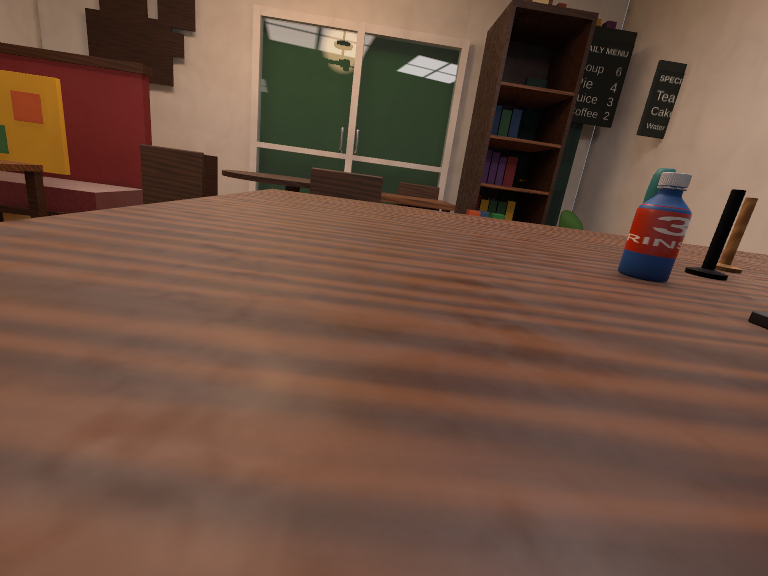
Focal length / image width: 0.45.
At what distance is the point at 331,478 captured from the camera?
107 mm

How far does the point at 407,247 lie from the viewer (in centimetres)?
49.6

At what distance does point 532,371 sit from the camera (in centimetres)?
19.0

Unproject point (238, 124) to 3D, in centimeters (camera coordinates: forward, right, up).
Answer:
(432.9, -172.4, 193.8)

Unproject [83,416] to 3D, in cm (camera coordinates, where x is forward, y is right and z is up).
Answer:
(11.7, -9.6, -4.1)

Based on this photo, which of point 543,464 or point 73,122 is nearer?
point 543,464

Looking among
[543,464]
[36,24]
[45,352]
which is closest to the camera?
[543,464]

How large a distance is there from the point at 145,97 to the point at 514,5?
328.3 centimetres

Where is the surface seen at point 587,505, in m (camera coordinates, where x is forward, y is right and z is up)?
(0.110, 0.061, -0.065)

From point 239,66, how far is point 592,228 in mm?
4482

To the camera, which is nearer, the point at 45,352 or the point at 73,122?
the point at 45,352

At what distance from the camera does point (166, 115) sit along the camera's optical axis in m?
4.278

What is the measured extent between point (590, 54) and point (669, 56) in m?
0.770

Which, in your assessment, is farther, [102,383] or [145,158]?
[145,158]

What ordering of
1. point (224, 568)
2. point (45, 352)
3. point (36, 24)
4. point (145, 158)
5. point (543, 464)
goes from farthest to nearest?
point (36, 24) > point (145, 158) > point (45, 352) > point (543, 464) > point (224, 568)

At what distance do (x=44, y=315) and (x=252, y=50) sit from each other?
483.4 centimetres

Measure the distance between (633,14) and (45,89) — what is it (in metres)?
5.474

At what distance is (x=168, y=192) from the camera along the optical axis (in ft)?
8.149

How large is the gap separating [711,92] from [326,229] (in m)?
3.926

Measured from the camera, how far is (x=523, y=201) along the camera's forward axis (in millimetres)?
4367

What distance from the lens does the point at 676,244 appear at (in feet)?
1.544

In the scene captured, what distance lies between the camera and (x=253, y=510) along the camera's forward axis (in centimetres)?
9.4

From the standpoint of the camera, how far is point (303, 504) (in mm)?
97
